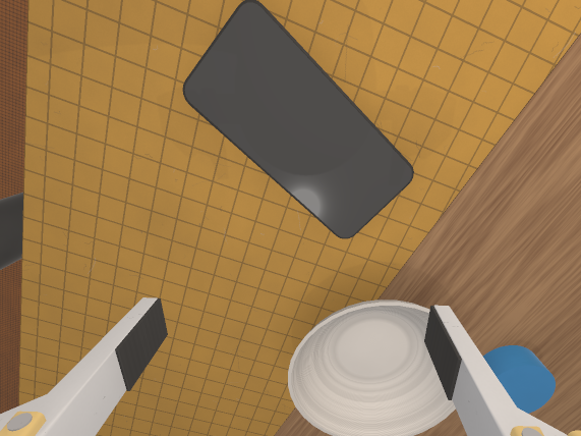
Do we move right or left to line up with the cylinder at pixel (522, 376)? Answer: Right
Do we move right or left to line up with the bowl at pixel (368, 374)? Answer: Right
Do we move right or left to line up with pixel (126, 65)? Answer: Left
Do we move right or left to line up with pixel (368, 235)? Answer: Right
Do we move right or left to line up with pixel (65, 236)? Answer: Left
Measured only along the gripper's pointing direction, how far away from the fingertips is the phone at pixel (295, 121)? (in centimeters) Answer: 11.9 cm
